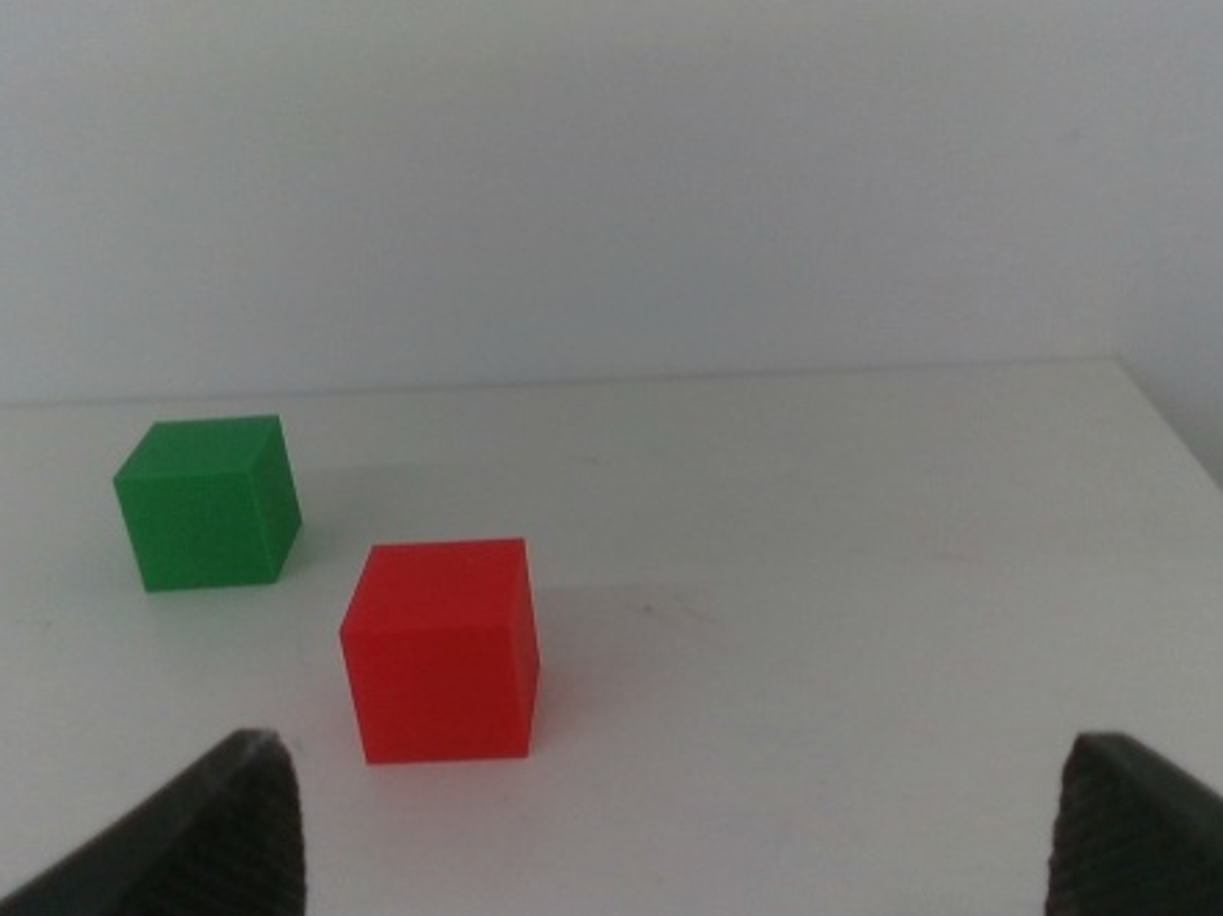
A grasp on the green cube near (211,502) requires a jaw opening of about 6.9 cm.
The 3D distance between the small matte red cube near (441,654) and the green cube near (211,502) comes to 15.1 cm.
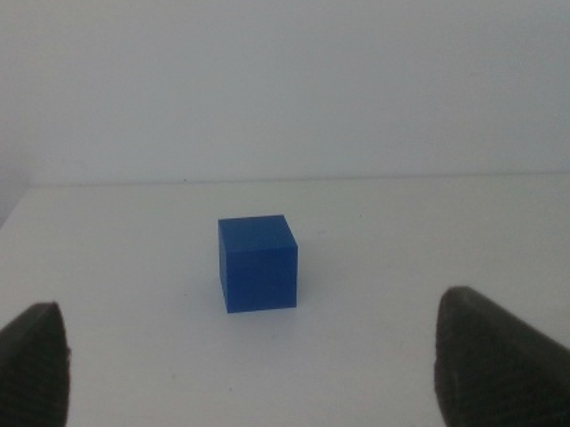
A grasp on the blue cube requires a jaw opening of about 5.6 cm.
